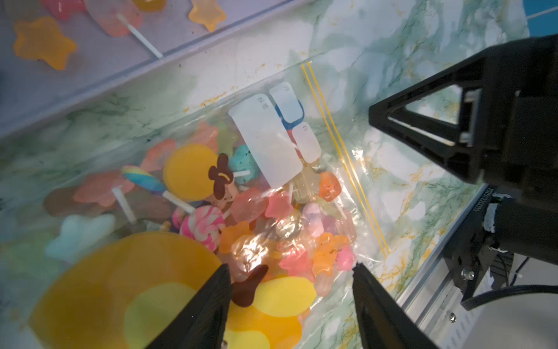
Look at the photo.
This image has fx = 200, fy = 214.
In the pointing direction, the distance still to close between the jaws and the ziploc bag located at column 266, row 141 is 60 millimeters.
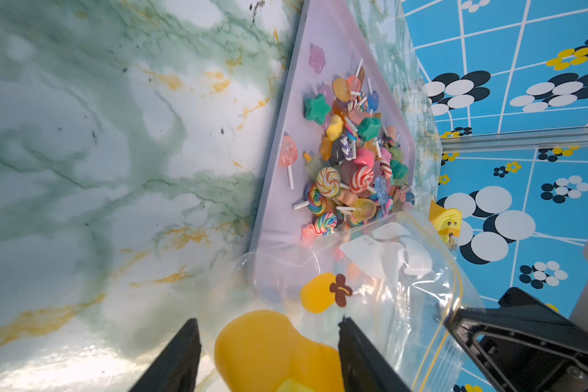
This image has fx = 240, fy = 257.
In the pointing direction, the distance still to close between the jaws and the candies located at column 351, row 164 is 162 millimeters.
